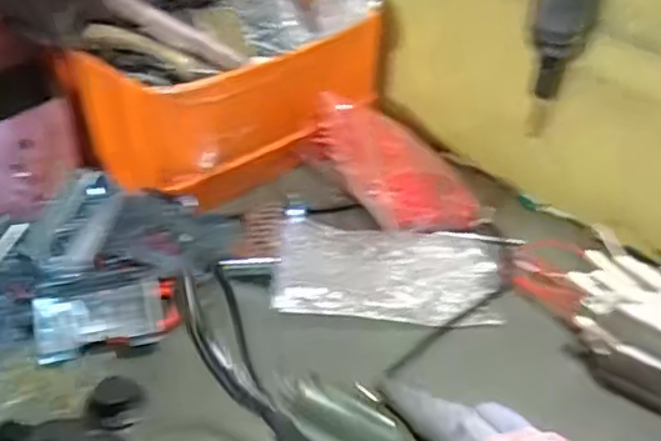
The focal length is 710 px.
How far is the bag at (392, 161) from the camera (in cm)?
60.6
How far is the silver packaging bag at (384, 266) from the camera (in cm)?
54.6
